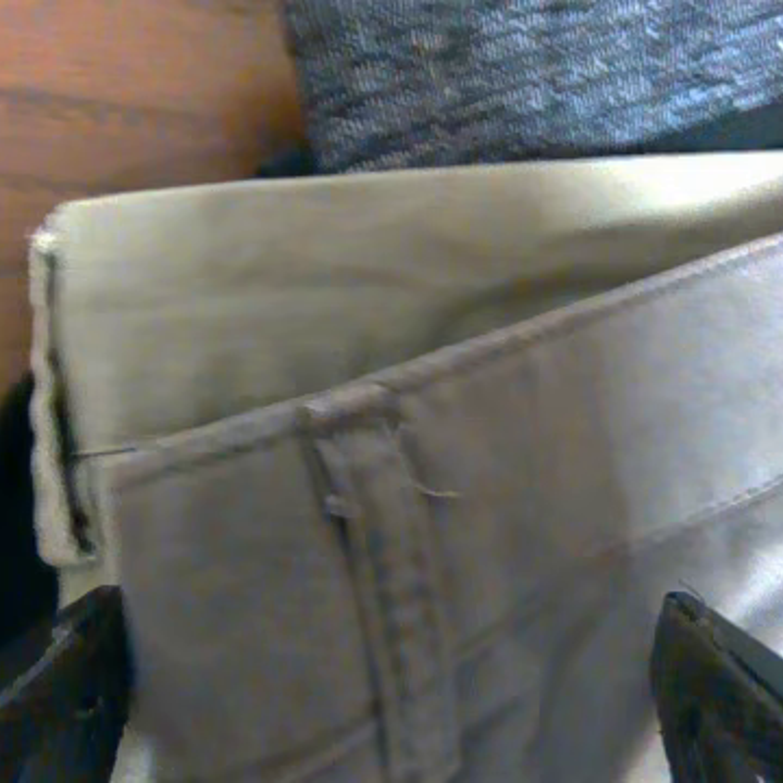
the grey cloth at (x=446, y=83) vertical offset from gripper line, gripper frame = up by 6.9 cm
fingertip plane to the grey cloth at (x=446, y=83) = 4.9 cm
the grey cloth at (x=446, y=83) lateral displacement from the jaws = right by 0.8 cm
